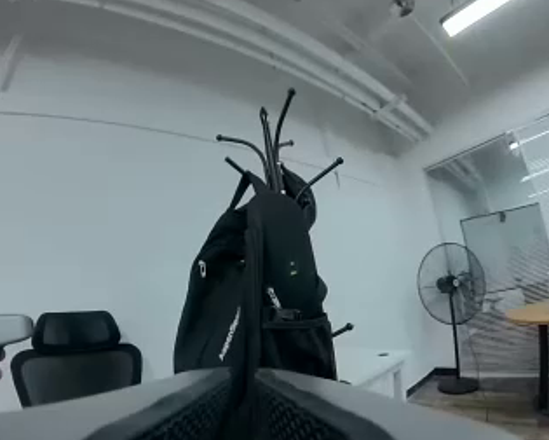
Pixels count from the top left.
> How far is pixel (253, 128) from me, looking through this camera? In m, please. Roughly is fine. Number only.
1.9
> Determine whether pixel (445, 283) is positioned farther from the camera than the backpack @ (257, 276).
Yes
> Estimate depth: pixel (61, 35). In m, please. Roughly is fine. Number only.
1.2
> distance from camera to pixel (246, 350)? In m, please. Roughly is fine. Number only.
0.4
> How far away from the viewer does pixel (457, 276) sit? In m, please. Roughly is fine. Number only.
2.4
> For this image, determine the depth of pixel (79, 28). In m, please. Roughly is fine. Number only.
1.3
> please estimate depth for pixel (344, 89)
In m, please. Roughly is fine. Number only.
2.1
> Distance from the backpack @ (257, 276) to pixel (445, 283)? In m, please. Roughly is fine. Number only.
2.6
